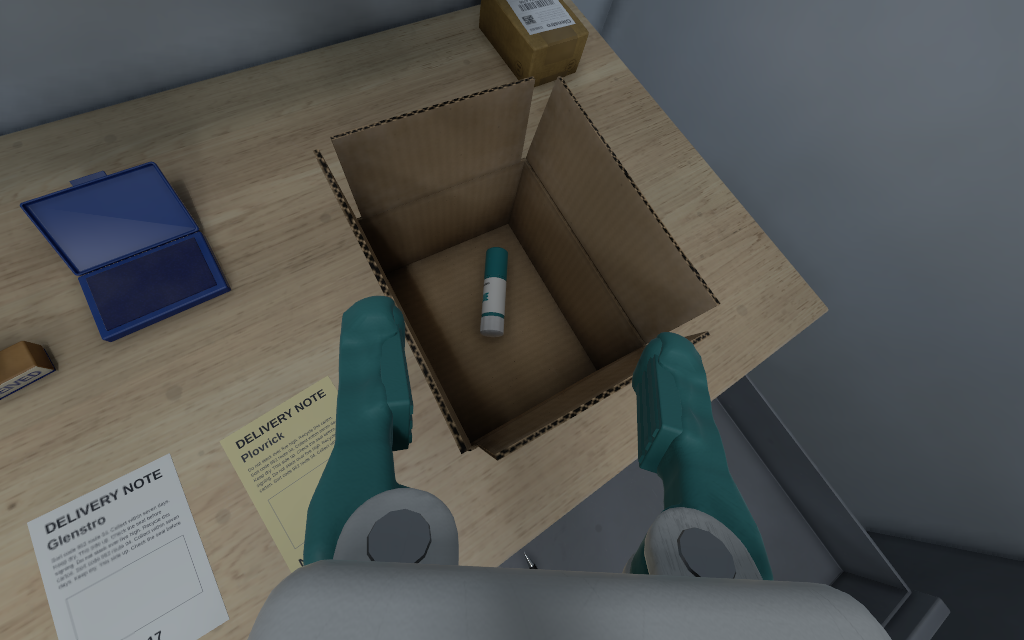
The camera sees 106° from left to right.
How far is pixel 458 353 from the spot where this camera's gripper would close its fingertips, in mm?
293

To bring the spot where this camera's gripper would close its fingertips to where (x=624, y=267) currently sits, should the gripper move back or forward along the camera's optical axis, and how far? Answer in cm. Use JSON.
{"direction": "forward", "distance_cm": 18.2}

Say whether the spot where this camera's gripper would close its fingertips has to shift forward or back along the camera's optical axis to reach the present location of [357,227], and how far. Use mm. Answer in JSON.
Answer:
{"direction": "forward", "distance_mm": 103}

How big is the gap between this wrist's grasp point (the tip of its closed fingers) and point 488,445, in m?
0.138

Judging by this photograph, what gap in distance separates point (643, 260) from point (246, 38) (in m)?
0.532

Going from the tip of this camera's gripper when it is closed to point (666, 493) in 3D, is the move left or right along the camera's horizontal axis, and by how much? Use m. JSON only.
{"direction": "right", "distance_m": 0.031}

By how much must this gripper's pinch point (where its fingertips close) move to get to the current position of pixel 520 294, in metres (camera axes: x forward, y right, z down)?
(0.317, 0.006, -0.036)

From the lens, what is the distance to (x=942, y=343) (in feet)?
1.796

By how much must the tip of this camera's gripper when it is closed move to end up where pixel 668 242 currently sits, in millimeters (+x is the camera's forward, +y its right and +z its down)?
(136, 100, -58)

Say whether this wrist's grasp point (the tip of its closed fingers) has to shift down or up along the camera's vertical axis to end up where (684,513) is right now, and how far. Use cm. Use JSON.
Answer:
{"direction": "down", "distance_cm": 2.8}

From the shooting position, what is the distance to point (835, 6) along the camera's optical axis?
47.6 centimetres

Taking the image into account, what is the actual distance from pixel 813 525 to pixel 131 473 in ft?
2.659

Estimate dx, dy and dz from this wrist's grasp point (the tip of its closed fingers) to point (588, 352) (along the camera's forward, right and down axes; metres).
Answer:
(0.301, 0.079, 0.028)

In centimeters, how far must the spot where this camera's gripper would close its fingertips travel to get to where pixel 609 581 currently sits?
8.1

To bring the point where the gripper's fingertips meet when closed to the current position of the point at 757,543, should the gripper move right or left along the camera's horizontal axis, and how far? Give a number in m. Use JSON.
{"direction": "right", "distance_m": 0.040}

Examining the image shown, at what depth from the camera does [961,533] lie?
651 millimetres

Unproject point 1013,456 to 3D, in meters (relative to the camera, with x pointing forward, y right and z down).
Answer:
(0.540, 0.695, 0.189)

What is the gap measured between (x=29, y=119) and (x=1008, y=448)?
1.272m

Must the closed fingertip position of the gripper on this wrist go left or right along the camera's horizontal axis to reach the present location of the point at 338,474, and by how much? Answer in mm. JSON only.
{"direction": "left", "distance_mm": 34}

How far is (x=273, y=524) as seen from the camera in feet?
1.117
